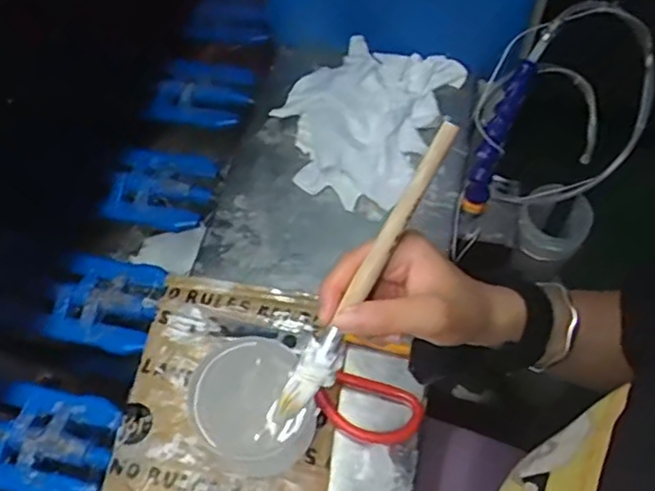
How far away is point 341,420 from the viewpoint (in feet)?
1.696

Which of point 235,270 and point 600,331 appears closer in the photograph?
point 600,331

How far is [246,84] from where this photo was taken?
795 millimetres

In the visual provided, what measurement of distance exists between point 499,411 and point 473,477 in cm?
8.3

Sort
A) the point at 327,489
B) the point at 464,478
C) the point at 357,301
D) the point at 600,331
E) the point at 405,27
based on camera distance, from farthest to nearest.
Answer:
the point at 405,27
the point at 464,478
the point at 327,489
the point at 600,331
the point at 357,301

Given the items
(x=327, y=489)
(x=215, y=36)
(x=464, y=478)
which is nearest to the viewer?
(x=327, y=489)

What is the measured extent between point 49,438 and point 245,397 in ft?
0.671

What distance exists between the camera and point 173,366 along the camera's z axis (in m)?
0.551

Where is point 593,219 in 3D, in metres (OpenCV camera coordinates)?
(0.292, -0.029, 0.690)

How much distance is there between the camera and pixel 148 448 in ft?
1.693

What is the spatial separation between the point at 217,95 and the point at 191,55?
0.222m

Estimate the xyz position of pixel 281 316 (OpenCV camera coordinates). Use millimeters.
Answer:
(-42, 64, 569)

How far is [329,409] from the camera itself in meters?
0.518

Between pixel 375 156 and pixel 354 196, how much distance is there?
4.8 centimetres

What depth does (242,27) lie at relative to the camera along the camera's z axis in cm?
88.2

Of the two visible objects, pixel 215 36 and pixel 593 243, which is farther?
pixel 215 36

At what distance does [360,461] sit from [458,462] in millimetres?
167

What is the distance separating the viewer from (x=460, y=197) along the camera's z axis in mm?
646

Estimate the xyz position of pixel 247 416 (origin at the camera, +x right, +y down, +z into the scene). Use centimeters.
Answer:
(-6.1, 13.1, 47.9)

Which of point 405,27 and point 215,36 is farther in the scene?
point 405,27

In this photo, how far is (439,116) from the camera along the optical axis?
0.707m

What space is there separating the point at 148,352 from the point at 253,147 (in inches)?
10.07

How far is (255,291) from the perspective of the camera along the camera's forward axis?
580 millimetres
